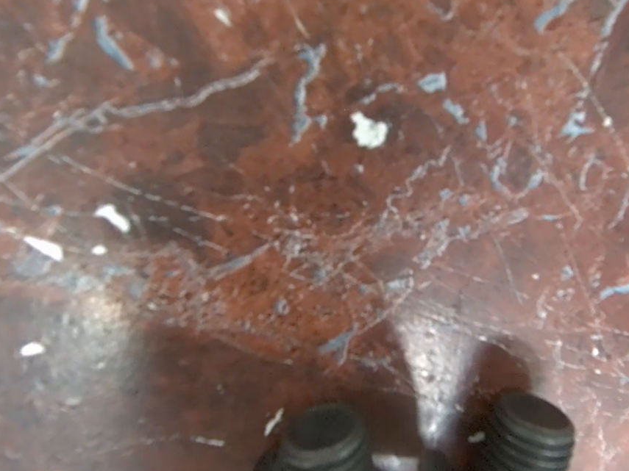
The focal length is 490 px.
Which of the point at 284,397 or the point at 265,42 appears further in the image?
the point at 284,397

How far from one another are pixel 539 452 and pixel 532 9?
0.072 meters

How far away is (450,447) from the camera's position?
10.4 cm

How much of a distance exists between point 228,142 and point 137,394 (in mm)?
46

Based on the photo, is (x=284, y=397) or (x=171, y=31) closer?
(x=171, y=31)

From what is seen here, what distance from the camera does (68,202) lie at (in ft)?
0.263

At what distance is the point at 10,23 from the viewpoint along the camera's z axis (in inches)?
2.79

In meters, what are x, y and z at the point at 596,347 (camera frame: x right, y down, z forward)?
(0.059, 0.022, 0.100)

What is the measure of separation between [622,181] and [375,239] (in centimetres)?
4.8

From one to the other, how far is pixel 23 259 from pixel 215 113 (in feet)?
0.122

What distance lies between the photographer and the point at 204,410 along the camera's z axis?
9.5 cm

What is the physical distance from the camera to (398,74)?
7.7cm

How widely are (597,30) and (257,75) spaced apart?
0.186ft

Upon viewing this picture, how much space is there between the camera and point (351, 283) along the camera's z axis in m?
0.089

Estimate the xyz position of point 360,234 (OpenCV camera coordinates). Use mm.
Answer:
(8, 0, 86)

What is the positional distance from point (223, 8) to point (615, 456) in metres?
0.120

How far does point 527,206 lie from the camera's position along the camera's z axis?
3.43 inches

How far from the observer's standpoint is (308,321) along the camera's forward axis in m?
0.091

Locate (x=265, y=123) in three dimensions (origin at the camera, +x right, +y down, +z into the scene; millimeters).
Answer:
(-7, -17, 78)

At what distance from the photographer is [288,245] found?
86 millimetres
